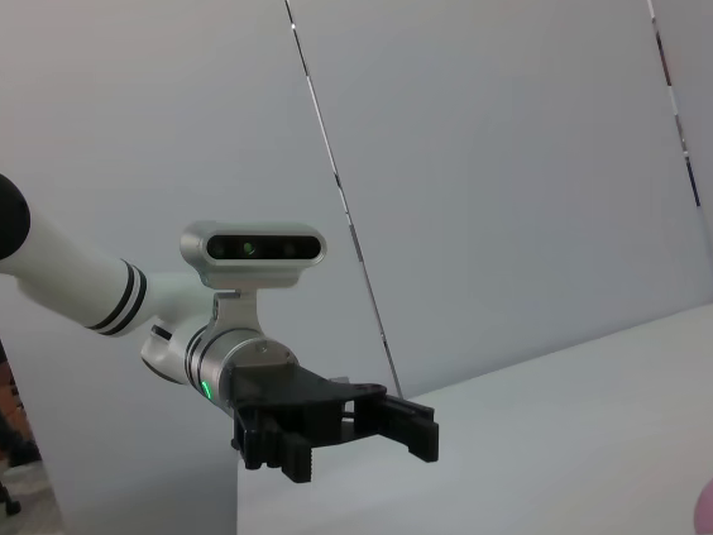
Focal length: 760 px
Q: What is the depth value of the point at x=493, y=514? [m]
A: Somewhere near 0.538 m.
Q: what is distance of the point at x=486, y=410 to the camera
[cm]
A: Somewhere near 76.9 cm.
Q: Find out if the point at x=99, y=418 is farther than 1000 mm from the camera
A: no
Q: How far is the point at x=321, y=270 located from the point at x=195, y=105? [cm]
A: approx 23.1 cm
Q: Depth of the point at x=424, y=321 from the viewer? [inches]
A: Estimated at 35.7 in.
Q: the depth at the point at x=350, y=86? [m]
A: The camera is 0.868 m from the point at x=350, y=86.
